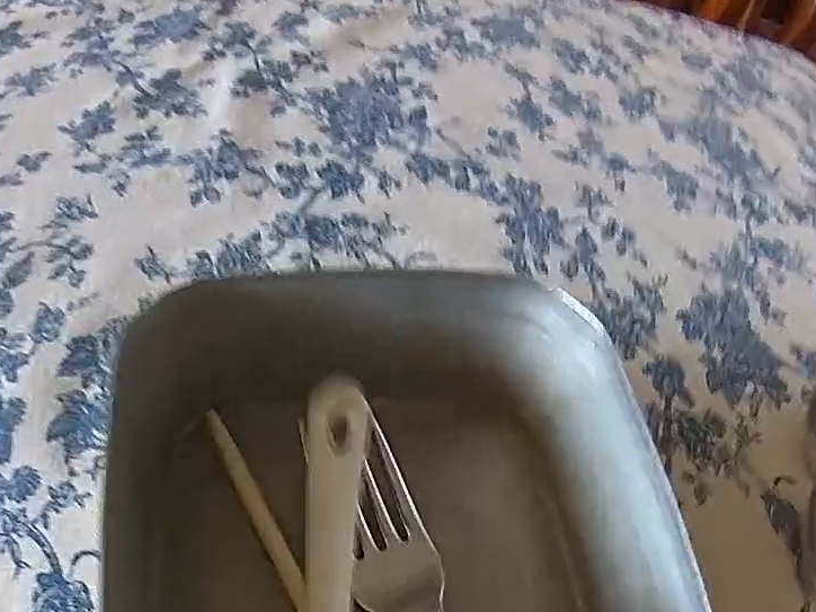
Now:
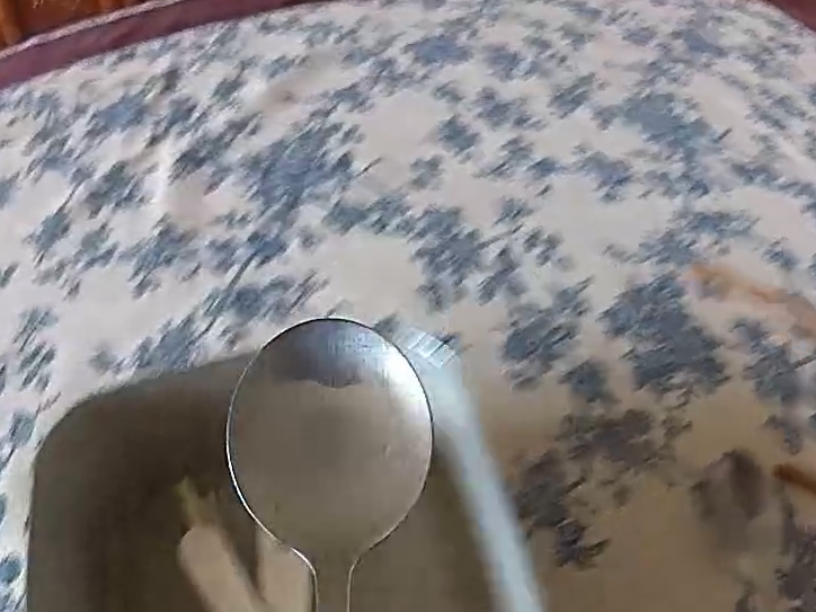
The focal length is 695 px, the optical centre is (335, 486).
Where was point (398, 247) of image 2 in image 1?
[480, 208]
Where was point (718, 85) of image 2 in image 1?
[769, 124]
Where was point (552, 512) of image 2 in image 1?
hidden
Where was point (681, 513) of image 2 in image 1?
[757, 519]
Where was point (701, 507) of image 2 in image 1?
[772, 517]
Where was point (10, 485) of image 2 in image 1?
[31, 386]
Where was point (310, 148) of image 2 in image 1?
[382, 95]
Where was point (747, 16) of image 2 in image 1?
[791, 66]
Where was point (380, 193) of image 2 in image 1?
[458, 152]
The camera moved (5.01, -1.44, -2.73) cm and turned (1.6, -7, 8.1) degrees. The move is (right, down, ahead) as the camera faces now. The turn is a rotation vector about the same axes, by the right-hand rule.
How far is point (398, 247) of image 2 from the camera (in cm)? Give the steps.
Match in image 1: (480, 208)
Lens distortion: too large to triangulate
Depth ≈ 29.9 cm
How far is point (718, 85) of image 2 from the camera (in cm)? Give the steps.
Match in image 1: (769, 124)
Lens distortion: too large to triangulate
Depth ≈ 38.3 cm
